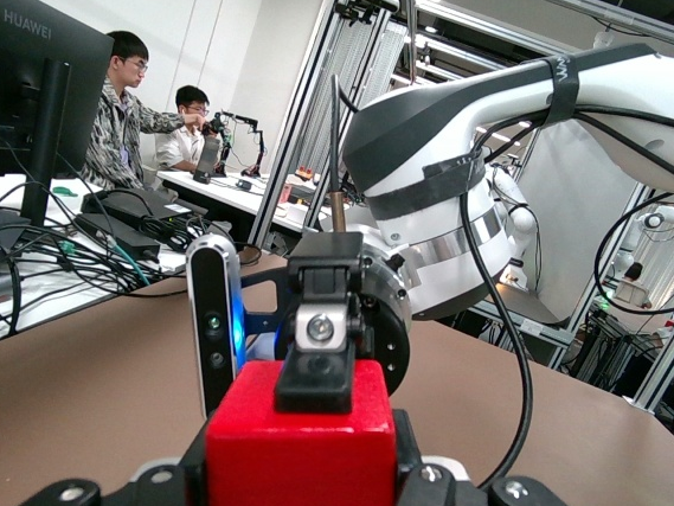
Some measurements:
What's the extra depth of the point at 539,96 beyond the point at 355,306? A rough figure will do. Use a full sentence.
Seen from the camera, the point at 539,96 lies further off than the point at 355,306 by about 217 millimeters.

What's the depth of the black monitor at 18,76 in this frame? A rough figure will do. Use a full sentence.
Relative to the camera, the black monitor at 18,76 sits at a depth of 829 millimeters.

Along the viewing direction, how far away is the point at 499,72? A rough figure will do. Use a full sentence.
The estimated depth of the point at 499,72 from the camera is 378 millimeters.

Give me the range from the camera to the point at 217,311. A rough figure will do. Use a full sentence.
The camera is separated from the point at 217,311 by 219 millimeters.

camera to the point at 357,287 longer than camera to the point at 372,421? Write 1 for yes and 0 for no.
1

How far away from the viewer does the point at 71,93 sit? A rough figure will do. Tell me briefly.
The point at 71,93 sits 985 millimeters from the camera.

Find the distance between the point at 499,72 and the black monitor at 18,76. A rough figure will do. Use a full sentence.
The vector from the point at 499,72 to the black monitor at 18,76 has a length of 859 millimeters.

